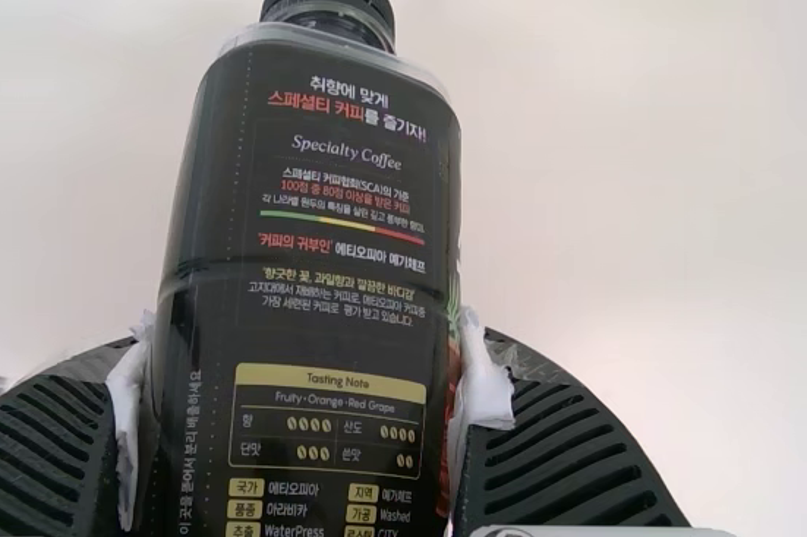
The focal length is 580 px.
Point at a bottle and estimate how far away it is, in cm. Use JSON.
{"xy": [290, 517], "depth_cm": 8.6}
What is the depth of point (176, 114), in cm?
23.9
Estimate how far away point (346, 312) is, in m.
0.09
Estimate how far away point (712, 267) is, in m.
0.22
